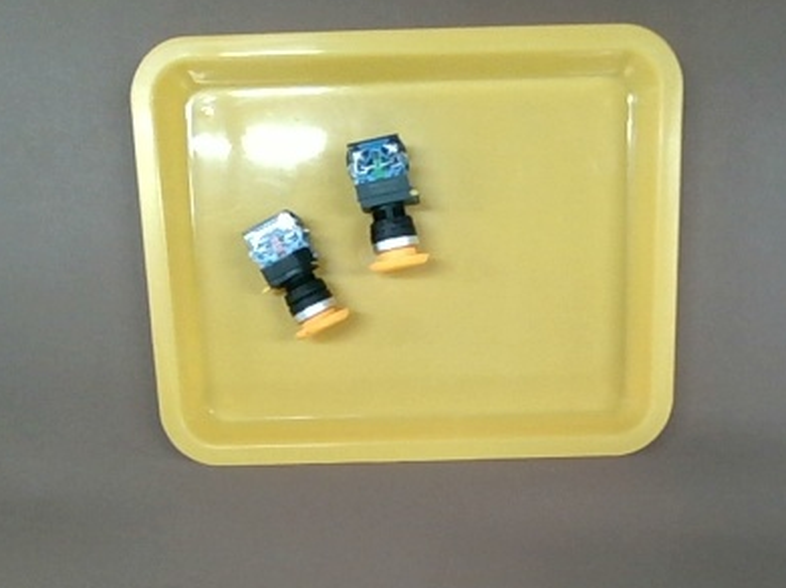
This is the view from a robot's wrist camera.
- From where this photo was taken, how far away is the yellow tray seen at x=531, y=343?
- roughly 52.5 cm
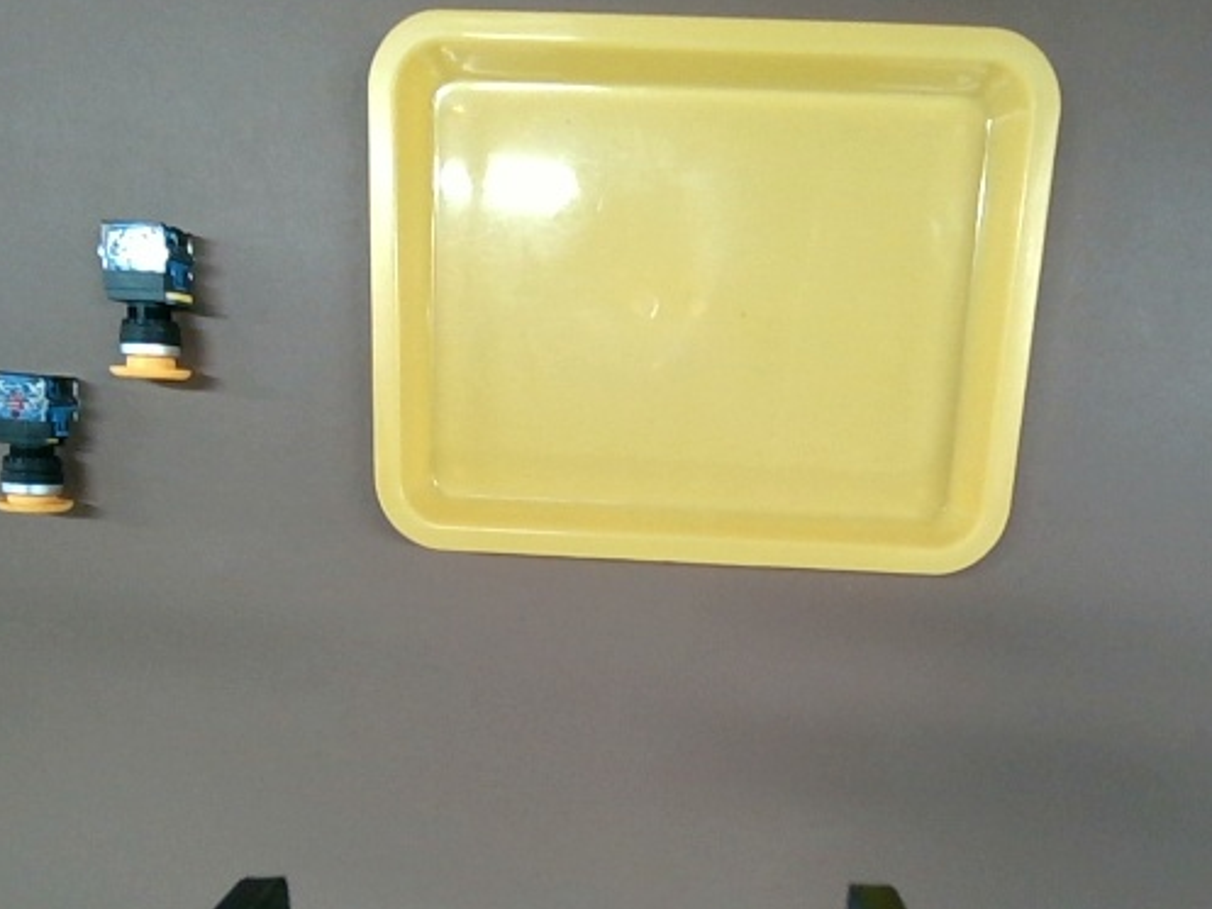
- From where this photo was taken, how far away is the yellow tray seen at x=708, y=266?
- roughly 49.3 cm
